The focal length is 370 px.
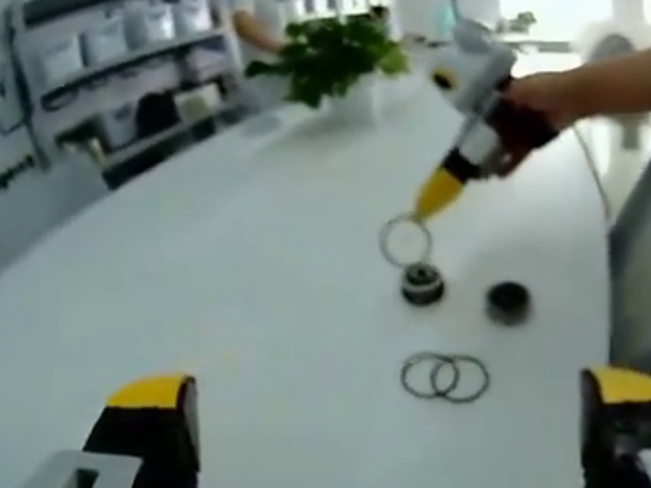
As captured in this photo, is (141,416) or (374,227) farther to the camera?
(374,227)

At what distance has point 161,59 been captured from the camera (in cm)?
245.2

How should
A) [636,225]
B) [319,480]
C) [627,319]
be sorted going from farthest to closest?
[636,225] → [627,319] → [319,480]

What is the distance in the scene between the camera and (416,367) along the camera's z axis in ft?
0.910

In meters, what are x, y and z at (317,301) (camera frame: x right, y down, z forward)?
(-0.009, 0.060, 0.378)

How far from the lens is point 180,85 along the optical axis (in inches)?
105.21

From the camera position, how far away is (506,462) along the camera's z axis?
0.187 metres

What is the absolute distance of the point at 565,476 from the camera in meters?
0.161

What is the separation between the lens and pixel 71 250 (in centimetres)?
69.4

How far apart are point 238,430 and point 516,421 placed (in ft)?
0.686

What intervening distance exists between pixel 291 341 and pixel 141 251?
15.29 inches

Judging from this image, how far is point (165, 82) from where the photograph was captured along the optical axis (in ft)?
8.354

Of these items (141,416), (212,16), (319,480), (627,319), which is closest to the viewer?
(141,416)

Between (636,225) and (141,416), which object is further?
(636,225)

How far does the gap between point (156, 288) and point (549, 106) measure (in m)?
0.519

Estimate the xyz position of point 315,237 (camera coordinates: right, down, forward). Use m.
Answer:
(-0.013, -0.008, 0.490)

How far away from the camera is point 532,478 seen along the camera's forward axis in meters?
0.170

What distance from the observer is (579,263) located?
0.310 m

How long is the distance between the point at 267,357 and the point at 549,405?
24.1 centimetres

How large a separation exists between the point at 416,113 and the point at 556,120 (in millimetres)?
668

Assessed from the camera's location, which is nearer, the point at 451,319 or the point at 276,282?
the point at 451,319

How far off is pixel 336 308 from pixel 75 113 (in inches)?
102.95

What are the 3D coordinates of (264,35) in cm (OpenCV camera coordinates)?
(-30.4, -91.4, 143.8)
